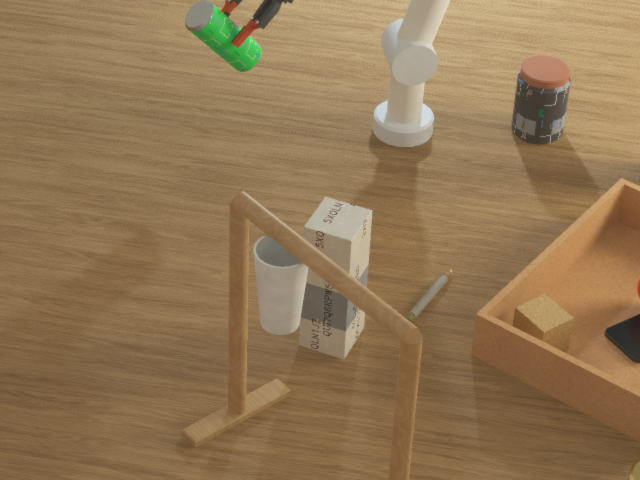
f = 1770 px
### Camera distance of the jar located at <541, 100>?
approximately 2.80 metres

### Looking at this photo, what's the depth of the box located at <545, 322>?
approximately 2.43 metres

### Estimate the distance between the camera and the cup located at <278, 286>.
approximately 2.07 metres

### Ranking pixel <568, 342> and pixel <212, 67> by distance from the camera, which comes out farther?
pixel <212, 67>

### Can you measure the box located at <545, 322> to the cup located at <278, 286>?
approximately 0.51 metres

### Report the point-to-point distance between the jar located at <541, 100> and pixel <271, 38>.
approximately 0.53 metres

